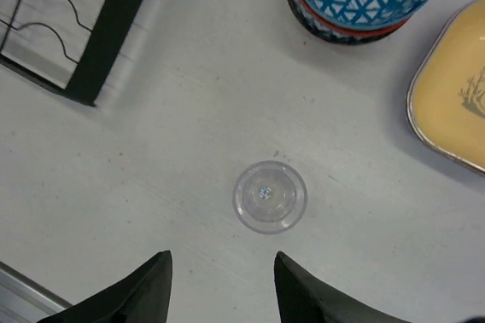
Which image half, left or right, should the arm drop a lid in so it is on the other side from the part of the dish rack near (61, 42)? right
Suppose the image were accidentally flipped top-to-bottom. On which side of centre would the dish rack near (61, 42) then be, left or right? left
